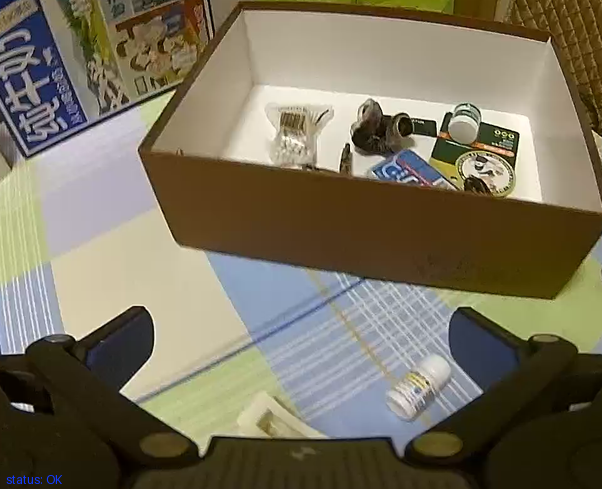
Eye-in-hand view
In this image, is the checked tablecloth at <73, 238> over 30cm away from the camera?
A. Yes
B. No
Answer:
A
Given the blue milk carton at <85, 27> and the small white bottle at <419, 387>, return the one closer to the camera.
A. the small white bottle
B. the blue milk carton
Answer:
A
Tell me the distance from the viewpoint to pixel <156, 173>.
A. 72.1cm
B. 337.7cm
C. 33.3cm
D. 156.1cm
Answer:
C
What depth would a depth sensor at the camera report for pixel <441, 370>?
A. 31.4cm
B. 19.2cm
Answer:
A
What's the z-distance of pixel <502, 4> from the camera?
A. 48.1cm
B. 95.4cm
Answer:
B
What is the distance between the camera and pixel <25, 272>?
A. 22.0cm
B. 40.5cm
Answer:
B
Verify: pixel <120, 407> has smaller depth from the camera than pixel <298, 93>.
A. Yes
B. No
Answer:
A
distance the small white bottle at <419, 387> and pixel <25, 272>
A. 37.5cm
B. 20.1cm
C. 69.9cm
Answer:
A
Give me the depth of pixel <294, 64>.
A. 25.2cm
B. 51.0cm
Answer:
B
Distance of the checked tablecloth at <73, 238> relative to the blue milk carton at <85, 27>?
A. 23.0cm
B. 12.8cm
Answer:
A
